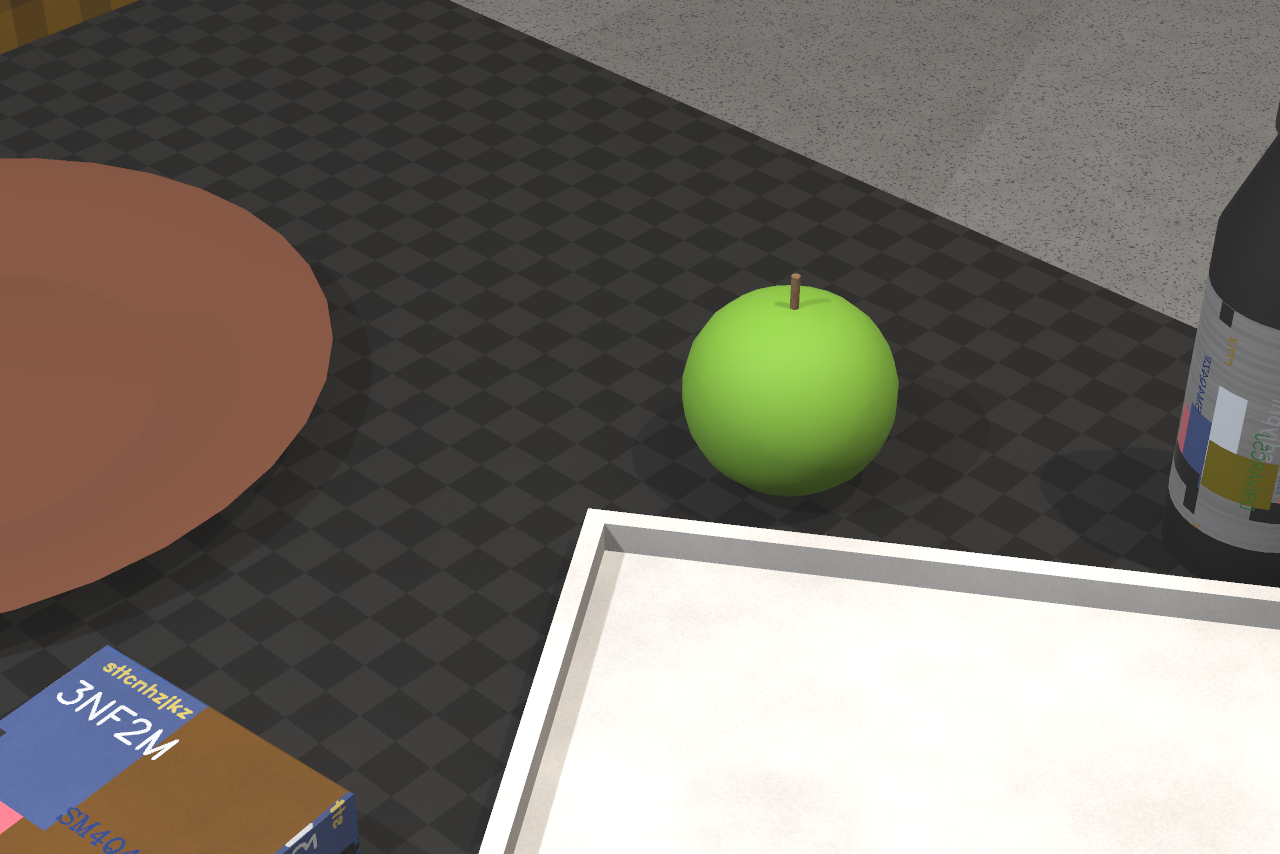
> Not the pixel distance, the real one: how far is the point at (628, 677) from the point at (1106, 688)? Answer in centimetres.
12
> Not the pixel distance, the real one: how far is the point at (949, 680) from the point at (996, 457)? Answer in centimetres.
10
> Not the pixel distance, the real one: how far is the point at (1109, 824) from the point at (236, 101)? Answer in centimetres.
45
> which is deeper the point at (949, 680) or the point at (583, 306)
point at (583, 306)
